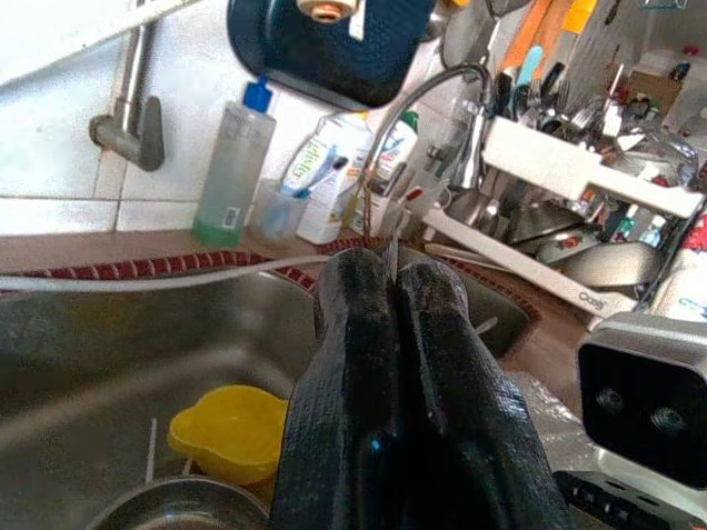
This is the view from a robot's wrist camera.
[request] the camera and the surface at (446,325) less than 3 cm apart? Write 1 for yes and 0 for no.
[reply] 0
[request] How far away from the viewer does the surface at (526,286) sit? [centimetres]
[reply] 97.7 cm
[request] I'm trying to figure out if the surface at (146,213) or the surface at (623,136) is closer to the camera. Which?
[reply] The surface at (146,213)
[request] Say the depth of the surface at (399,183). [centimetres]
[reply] 85.1 cm
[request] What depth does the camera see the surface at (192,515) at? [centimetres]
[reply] 37.8 cm
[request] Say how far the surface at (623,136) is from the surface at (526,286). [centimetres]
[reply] 34.8 cm
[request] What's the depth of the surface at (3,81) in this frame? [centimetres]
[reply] 33.7 cm
